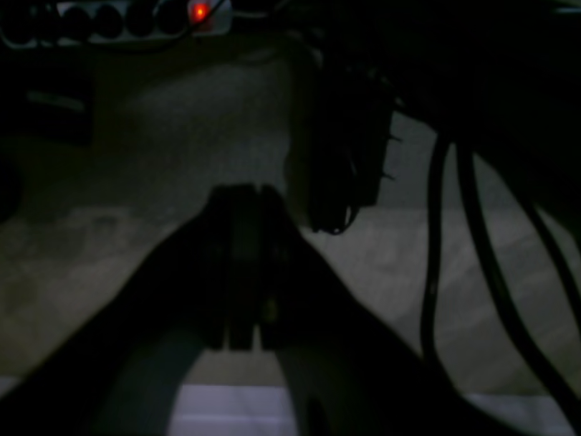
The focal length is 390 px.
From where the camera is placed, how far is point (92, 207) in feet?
2.492

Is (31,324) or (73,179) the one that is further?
(31,324)

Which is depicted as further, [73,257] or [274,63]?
[73,257]

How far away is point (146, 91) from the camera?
2.118 ft

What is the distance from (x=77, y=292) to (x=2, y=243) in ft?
0.646

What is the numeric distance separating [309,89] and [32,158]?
21.03 inches

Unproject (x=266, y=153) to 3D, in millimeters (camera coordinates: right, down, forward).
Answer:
(-46, -120, 729)

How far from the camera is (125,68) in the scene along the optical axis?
622mm

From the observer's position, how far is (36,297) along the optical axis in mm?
874

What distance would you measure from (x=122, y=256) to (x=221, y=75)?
0.450 meters

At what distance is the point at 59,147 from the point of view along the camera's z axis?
0.684 metres

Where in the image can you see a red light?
(200, 11)

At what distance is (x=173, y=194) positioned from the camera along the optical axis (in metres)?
0.758

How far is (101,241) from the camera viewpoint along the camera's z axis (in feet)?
2.633

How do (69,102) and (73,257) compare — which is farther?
(73,257)

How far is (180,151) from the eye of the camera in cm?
71.1

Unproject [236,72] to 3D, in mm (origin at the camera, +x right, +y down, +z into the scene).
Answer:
(-90, -239, 644)

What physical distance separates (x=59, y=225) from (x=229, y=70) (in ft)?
1.603
